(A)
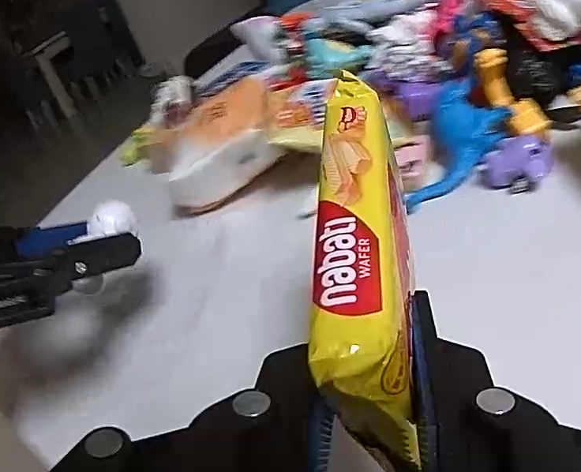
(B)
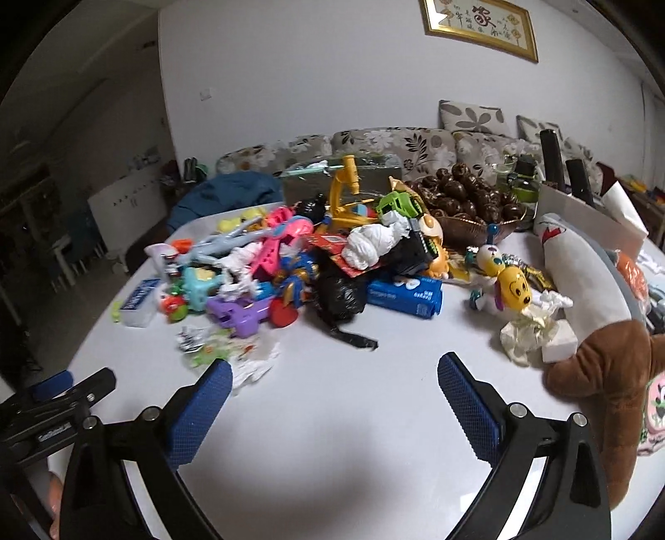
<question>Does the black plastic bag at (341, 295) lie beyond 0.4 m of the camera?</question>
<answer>No</answer>
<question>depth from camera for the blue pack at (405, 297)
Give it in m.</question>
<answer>0.258 m</answer>
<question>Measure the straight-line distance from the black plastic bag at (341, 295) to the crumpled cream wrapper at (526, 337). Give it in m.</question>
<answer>0.187 m</answer>
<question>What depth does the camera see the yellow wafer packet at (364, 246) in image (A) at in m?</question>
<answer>0.095 m</answer>
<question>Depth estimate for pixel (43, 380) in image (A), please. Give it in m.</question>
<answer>0.296 m</answer>
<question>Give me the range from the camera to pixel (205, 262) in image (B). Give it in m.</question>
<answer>0.313 m</answer>
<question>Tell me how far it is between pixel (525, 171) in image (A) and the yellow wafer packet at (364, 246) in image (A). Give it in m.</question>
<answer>0.201 m</answer>
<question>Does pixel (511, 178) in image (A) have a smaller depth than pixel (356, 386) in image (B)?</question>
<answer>No</answer>
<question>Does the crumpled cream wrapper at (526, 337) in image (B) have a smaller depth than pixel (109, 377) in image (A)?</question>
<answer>Yes</answer>
